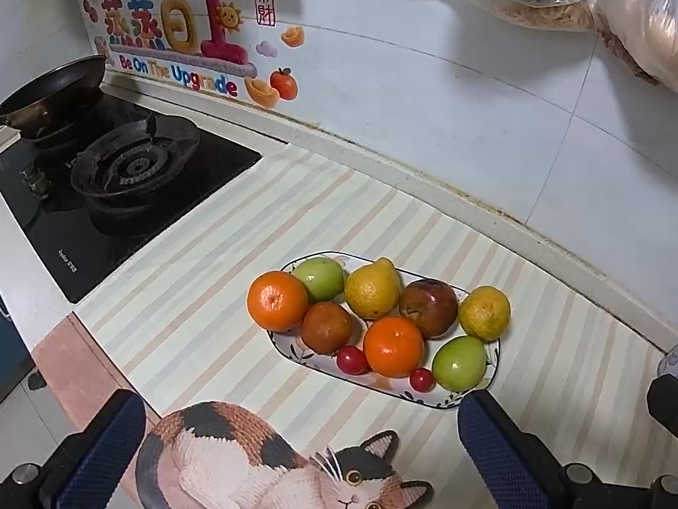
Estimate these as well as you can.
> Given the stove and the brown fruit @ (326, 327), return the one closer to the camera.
Pretty sure it's the brown fruit.
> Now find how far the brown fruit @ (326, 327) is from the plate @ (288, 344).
roughly 0.056m
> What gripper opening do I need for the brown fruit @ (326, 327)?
Looks like 0.052m.
